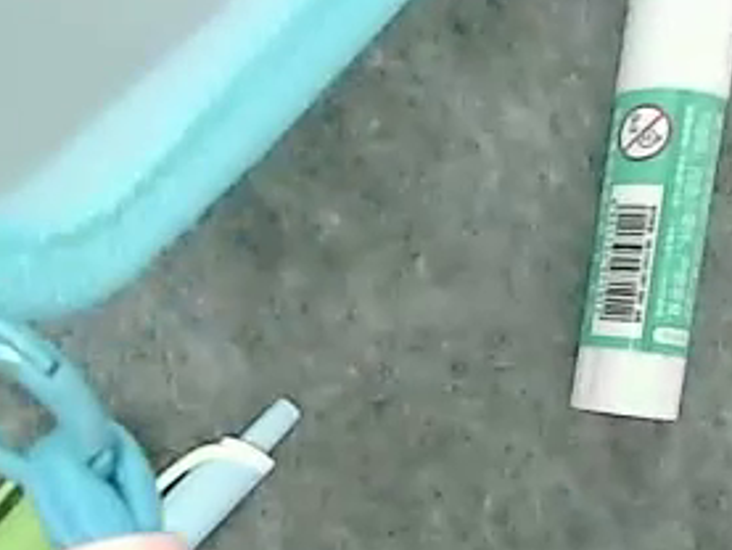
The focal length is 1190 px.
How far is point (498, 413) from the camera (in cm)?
23.5
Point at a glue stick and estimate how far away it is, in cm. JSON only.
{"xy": [659, 191], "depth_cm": 21.8}
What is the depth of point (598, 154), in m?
0.233
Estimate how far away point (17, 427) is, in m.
0.217
